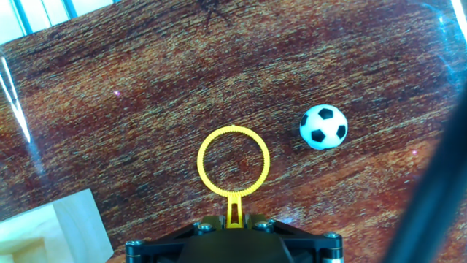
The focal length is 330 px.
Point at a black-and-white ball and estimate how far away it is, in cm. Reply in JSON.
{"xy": [323, 124], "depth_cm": 23.4}
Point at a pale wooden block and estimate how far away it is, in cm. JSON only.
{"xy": [55, 234], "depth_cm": 21.0}
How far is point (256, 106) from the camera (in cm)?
26.6
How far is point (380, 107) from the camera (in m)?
0.266
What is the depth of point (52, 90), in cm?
26.5
